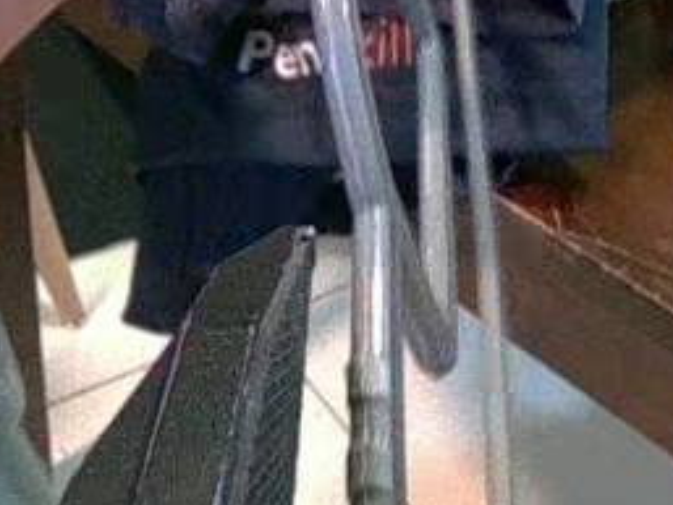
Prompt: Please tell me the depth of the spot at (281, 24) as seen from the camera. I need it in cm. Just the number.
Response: 36.1

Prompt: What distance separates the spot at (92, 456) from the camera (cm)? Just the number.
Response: 8.4

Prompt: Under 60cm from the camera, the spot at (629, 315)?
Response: Yes.

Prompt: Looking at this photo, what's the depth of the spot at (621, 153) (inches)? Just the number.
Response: 15.4

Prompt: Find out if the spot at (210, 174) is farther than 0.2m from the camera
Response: Yes.

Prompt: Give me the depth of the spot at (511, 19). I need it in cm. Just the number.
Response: 34.2

